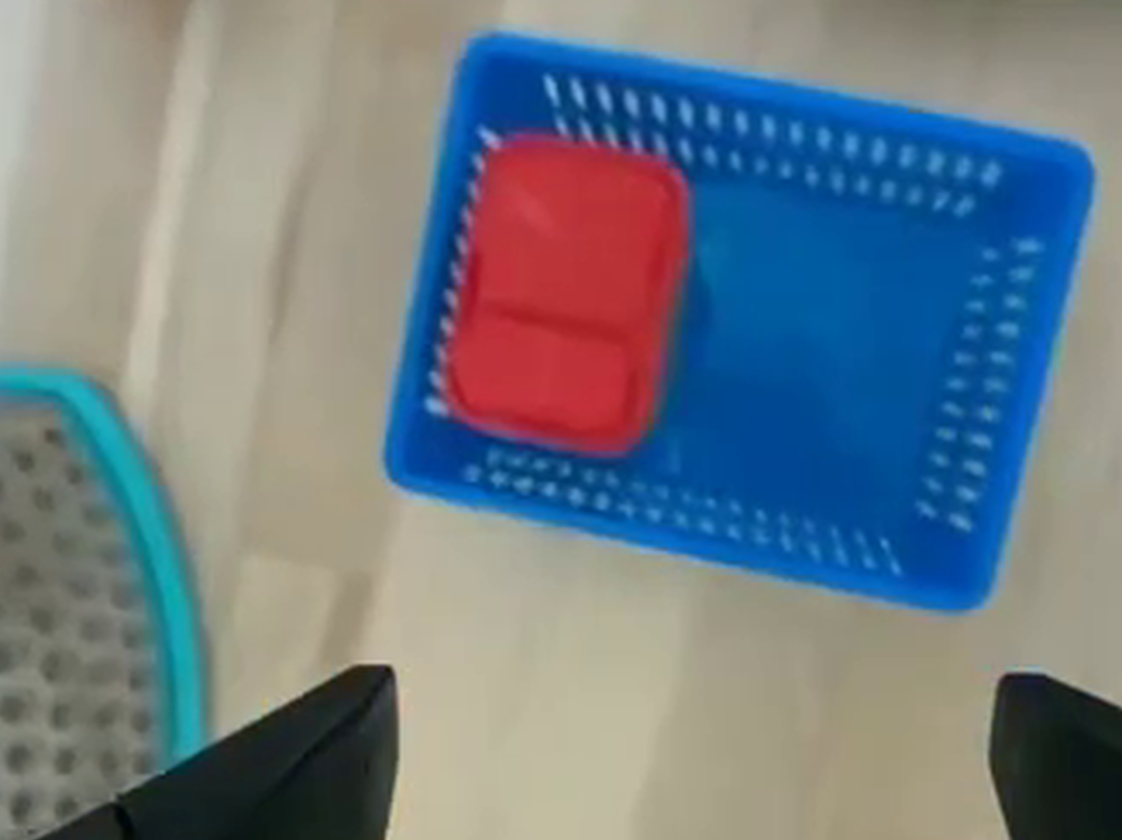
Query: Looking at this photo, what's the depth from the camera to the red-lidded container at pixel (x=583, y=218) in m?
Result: 0.243 m.
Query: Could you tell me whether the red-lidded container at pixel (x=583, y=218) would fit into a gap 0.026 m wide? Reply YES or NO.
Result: NO.
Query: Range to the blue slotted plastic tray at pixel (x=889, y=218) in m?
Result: 0.314 m.
